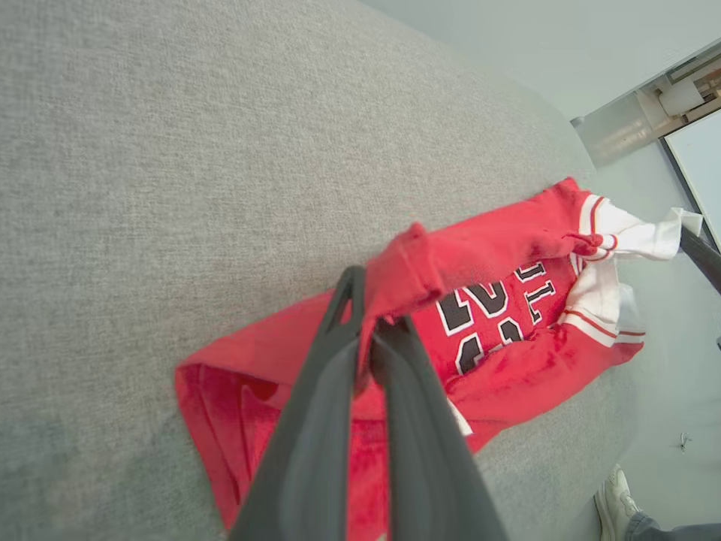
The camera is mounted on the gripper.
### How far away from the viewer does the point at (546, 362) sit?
approx. 278 millimetres

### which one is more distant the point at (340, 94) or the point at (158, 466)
the point at (340, 94)

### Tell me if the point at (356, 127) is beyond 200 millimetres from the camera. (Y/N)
Y

